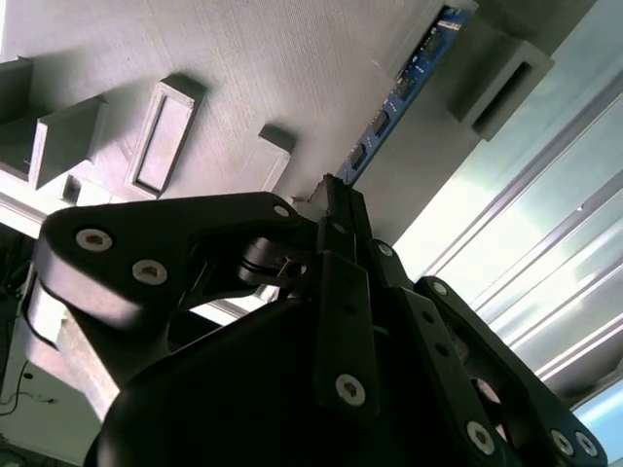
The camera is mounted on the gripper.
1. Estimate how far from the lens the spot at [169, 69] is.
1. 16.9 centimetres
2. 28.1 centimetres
1
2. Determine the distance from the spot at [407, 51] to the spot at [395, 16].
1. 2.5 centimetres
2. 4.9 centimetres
1
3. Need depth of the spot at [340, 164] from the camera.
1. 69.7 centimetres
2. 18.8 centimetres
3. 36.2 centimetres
2
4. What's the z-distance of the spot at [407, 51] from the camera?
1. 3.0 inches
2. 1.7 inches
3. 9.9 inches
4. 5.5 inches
4
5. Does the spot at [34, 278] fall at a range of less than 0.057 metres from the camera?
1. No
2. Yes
1
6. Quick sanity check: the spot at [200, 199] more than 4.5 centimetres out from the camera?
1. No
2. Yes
2
